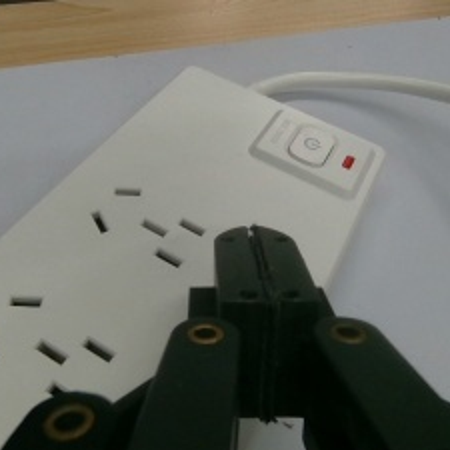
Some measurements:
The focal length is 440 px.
Operator: Estimate the distance between the camera and the white switch at pixel (313,145).
Robot: Looks like 5.9 inches.
Operator: the white switch at pixel (313,145), width
Robot: 0.5 inches wide.
Operator: Work out how far the white power strip is from the camera's viewpoint.
Robot: Its depth is about 4.3 inches.
